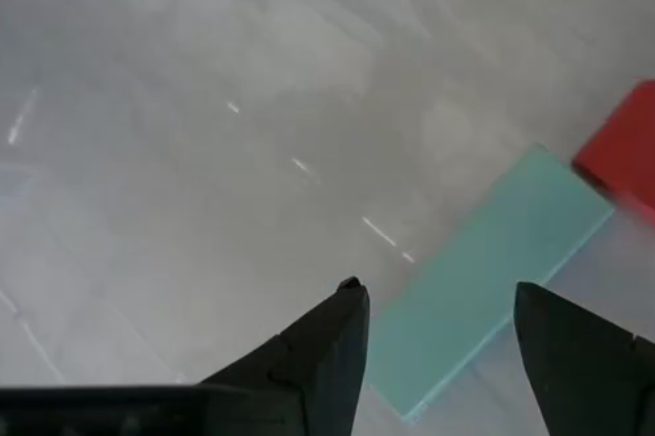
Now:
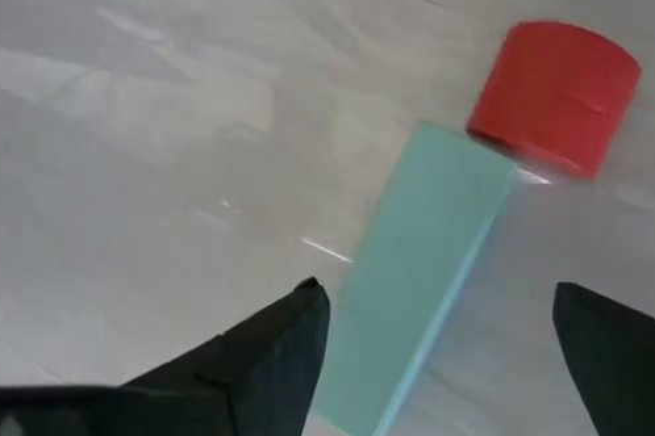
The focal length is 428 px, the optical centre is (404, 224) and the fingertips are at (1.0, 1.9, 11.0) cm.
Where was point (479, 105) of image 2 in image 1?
[590, 144]
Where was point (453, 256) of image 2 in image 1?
[528, 277]
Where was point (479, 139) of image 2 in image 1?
[582, 175]
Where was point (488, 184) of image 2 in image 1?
[579, 220]
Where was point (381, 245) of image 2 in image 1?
[458, 250]
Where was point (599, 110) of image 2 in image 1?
out of view
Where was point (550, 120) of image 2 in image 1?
out of view
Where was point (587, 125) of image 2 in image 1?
out of view
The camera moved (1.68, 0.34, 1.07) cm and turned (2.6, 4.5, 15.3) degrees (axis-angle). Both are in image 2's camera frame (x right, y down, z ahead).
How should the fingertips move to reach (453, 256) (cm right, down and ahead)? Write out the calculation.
Match in image 1: (528, 277)
Lens distortion: small
Without the rotation = (528, 277) rotated by (-2.6, -4.5, -15.3) degrees = (505, 266)
Disparity in x = 505 - 453 = 52 px
Pixels from centre = 505 - 404 = 101 px
Depth = (focal length · move right - pixels from centre · move ahead) / disparity = (428 · 1.68 - 101 · 1.07) / 52 = (719.04 - 108.07) / 52 = 610.97 / 52 = 11.7 cm
Right of the camera = (x - centre x) · depth / focal length = (453 - 404) · 11.7 / 428 = 1.3 cm
Down from the camera = (y - centre y) · depth / focal length = (256 - 224) · 11.7 / 428 = 0.9 cm
Offset = (right, down, depth) - fingertips = (1.3, 0.9, 11.7) - (1.0, 1.9, 11.0) = (0.3, -1.0, 0.7) cm
Between the fingers? maybe
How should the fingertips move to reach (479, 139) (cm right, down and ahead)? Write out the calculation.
Match in image 1: (582, 175)
Lens distortion: small
Without the rotation = (582, 175) rotated by (-2.6, -4.5, -15.3) degrees = (527, 156)
Disparity in x = 527 - 479 = 48 px
Pixels from centre = 527 - 404 = 123 px
Depth = (focal length · move right - pixels from centre · move ahead) / disparity = (428 · 1.68 - 123 · 1.07) / 48 = (719.04 - 131.61) / 48 = 587.43 / 48 = 12.2 cm
Right of the camera = (x - centre x) · depth / focal length = (479 - 404) · 12.2 / 428 = 2.1 cm
Down from the camera = (y - centre y) · depth / focal length = (139 - 224) · 12.2 / 428 = -2.4 cm
Offset = (right, down, depth) - fingertips = (2.1, -2.4, 12.2) - (1.0, 1.9, 11.0) = (1.1, -4.3, 1.2) cm
Between the fingers? no
